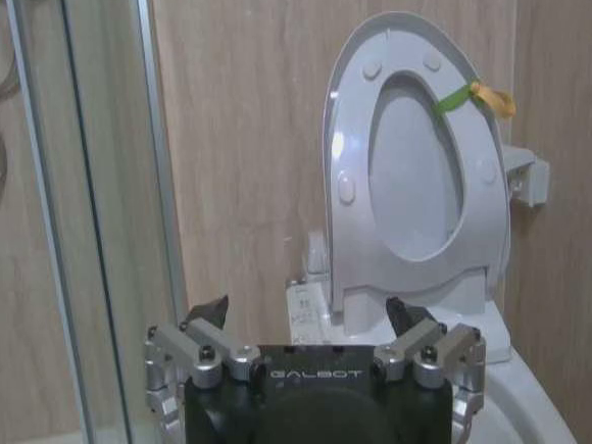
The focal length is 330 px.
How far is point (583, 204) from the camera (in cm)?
84.3
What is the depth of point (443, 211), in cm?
75.3
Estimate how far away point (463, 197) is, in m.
0.694
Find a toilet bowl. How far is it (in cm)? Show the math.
Location: (417, 196)
Opposite edges: (306, 269), (508, 220)
Size in the image = sqrt((508 - 306)^2 + (269 - 220)^2) = 208 px
Physical size: about 46.6 cm
Distance = focal length * physical size / size in the image = 330 * 46.6 / 208 = 73.9 cm
